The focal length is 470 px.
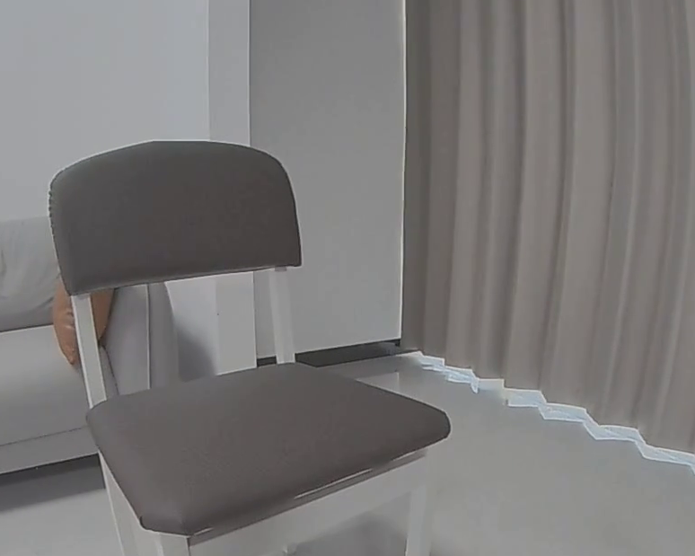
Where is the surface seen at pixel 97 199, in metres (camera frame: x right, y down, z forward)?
(-0.342, -0.123, 0.614)

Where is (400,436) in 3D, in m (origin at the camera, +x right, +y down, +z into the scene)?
(0.060, 0.169, 0.484)

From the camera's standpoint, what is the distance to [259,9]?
2.027m

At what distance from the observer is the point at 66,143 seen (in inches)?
65.68

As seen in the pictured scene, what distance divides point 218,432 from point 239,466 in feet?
0.301

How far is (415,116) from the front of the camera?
7.966ft

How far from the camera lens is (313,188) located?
2.228 metres

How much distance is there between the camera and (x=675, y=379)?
52.07 inches

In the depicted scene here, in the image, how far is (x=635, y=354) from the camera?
1483 millimetres

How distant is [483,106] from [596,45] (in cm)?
56.6

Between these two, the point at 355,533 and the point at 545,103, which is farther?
the point at 545,103

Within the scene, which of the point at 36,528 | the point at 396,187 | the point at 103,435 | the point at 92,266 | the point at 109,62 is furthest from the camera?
the point at 396,187

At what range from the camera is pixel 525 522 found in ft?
3.217

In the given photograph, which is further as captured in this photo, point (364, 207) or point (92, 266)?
point (364, 207)

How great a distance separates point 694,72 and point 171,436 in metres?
1.716

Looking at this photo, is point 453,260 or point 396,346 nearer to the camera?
point 453,260

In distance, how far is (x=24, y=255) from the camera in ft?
4.427

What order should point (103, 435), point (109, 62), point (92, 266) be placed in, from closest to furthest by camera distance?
1. point (103, 435)
2. point (92, 266)
3. point (109, 62)

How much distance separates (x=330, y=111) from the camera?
2.251 m

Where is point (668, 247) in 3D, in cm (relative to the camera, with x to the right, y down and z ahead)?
(105.9, -15.8, 141.4)

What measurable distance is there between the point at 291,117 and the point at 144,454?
1.943 m

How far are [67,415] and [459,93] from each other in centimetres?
203.0

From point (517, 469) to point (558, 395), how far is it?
57.2 centimetres
